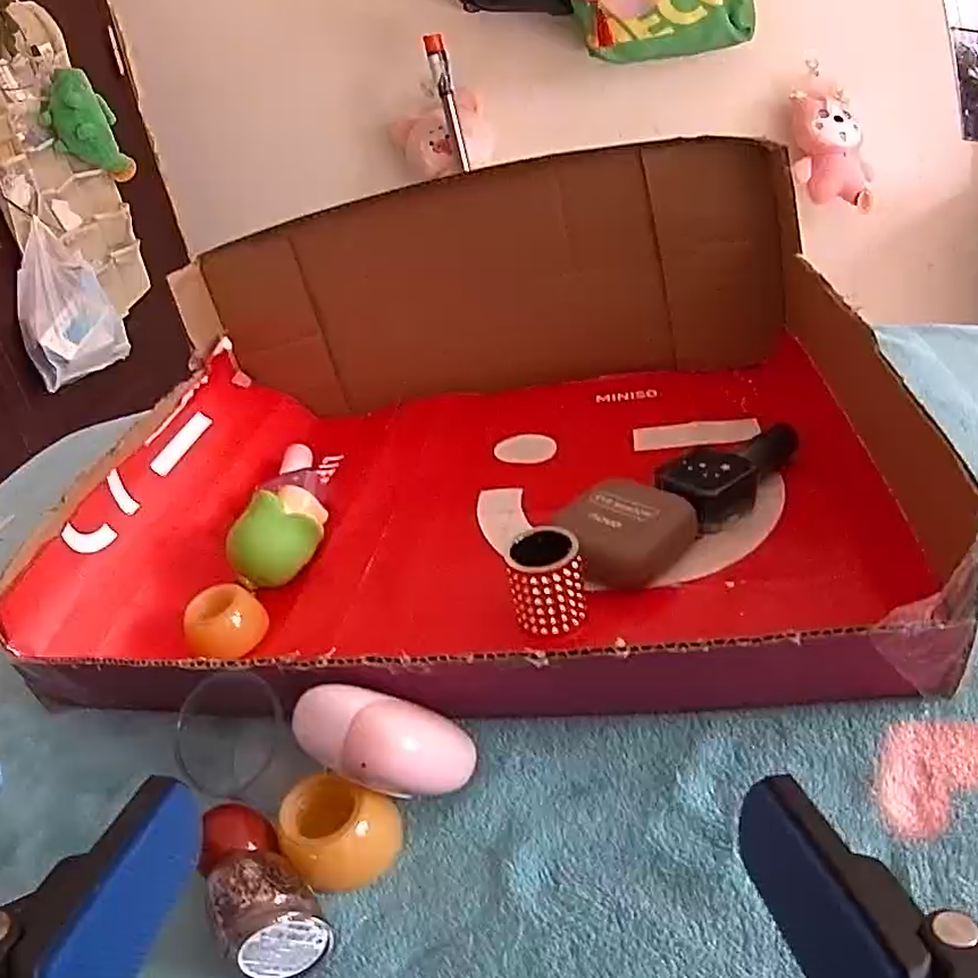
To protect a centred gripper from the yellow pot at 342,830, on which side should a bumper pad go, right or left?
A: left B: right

A

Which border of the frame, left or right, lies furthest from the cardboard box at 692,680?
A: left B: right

A

